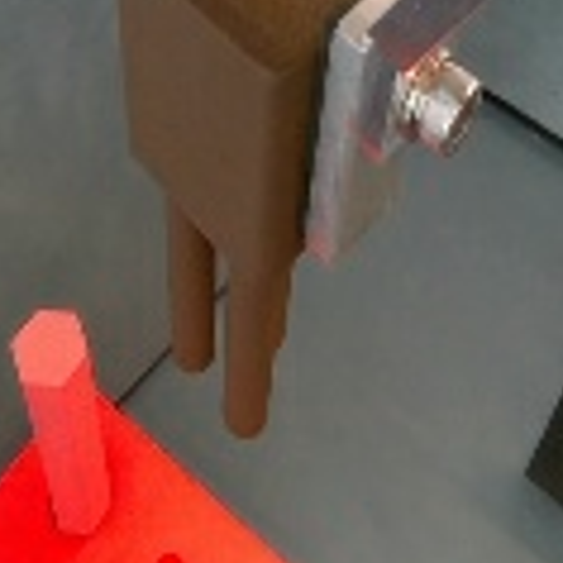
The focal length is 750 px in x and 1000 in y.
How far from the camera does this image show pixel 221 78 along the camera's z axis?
11.6 centimetres

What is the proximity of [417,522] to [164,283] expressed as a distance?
0.638 ft

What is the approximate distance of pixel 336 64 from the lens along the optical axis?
11.1 cm

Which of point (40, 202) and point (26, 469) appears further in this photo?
point (40, 202)

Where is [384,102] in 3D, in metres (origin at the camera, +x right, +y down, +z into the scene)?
(0.015, -0.019, 0.110)

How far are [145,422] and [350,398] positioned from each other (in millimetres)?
133

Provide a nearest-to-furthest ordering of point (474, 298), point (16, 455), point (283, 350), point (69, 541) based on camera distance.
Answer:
point (69, 541)
point (16, 455)
point (283, 350)
point (474, 298)

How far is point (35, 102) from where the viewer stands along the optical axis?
1.442ft

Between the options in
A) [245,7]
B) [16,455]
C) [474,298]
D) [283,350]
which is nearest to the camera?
[245,7]

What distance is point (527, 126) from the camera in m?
0.641

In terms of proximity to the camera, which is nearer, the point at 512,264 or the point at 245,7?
the point at 245,7

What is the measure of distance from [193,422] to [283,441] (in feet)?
0.191

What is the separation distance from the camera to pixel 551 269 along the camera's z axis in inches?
22.19

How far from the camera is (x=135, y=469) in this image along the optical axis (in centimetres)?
39.9

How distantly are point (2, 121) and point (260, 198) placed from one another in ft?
1.146

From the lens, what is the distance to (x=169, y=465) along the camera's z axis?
403 millimetres

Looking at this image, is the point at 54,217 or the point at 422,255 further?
the point at 422,255

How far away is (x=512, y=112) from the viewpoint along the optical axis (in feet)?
2.106

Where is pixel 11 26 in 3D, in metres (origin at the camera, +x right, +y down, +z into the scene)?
(-0.161, -0.114, 0.431)

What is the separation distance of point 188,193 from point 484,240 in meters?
0.468

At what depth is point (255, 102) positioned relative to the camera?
0.113 meters

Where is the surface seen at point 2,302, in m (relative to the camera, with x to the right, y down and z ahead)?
(-0.163, 0.009, 0.424)

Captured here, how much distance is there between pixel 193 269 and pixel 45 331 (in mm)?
166
